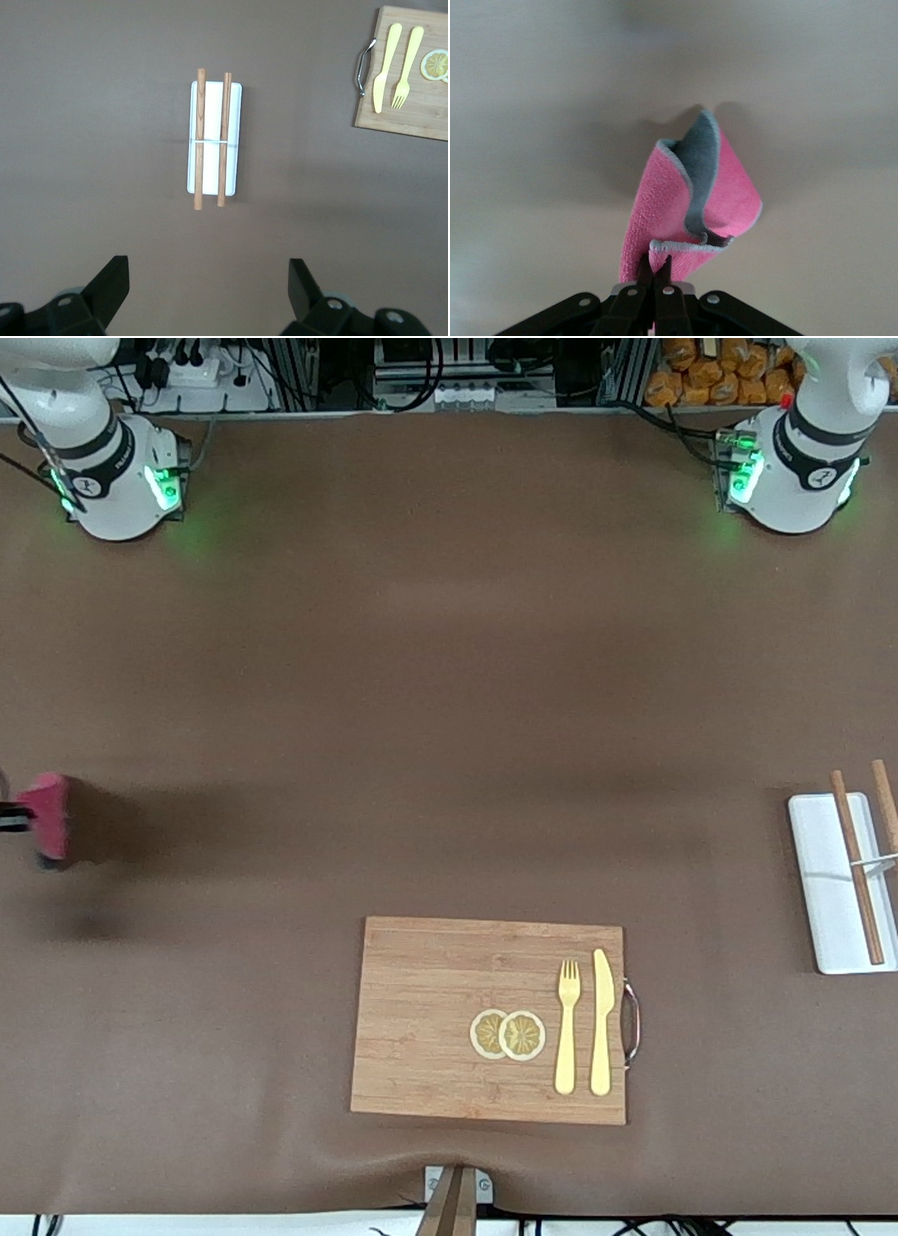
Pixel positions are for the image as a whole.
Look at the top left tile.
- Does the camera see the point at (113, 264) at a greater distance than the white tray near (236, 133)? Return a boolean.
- False
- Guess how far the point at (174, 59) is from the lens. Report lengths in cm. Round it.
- Depth: 57 cm.
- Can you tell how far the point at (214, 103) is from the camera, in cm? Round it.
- The camera is 55 cm from the point at (214, 103).
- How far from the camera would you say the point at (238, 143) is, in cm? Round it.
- Close to 59 cm.
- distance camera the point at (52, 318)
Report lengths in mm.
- The point at (52, 318) sits about 96 mm away.
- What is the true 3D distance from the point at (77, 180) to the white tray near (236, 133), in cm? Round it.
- Around 37 cm.
